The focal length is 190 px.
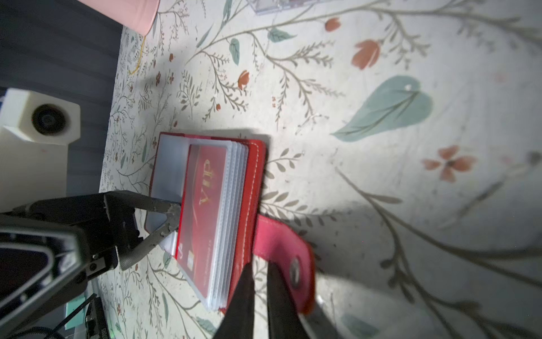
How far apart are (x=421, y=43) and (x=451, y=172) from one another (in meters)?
0.04

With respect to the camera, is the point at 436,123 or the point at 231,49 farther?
the point at 231,49

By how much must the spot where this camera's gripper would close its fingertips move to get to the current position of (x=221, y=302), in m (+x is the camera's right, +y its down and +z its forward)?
(-0.024, 0.020, 0.011)

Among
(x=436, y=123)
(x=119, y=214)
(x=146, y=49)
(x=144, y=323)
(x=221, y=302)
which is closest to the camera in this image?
(x=436, y=123)

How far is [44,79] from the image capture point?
0.39m

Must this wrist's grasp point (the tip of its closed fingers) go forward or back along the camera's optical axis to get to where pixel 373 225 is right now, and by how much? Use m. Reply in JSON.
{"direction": "back", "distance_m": 0.023}

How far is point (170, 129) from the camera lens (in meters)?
0.21

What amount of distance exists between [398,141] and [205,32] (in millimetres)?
177

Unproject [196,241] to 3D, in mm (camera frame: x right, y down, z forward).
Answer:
(-42, 44, 120)

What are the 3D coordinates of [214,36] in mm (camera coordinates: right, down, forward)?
(-41, -102, 160)

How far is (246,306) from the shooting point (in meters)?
0.07

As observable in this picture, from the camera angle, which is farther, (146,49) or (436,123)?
(146,49)

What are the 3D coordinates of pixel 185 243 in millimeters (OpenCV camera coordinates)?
(-53, 50, 132)

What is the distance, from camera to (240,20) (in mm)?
138

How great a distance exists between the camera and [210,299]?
105 mm

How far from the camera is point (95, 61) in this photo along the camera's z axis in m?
0.44

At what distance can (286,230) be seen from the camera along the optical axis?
0.09m

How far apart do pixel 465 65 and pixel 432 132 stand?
2.1 centimetres

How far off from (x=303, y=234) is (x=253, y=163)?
0.04 m

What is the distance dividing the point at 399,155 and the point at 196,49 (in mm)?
188

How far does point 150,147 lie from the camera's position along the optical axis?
242 millimetres

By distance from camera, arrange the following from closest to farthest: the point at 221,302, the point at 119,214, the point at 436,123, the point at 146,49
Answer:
1. the point at 436,123
2. the point at 221,302
3. the point at 119,214
4. the point at 146,49

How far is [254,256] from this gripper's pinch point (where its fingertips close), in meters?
0.01

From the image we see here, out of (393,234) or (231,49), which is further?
(231,49)

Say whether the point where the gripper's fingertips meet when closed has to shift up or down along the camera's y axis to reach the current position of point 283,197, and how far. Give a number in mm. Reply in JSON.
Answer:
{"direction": "up", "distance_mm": 36}

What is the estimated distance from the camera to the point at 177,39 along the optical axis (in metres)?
0.21

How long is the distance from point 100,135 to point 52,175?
1.392ft
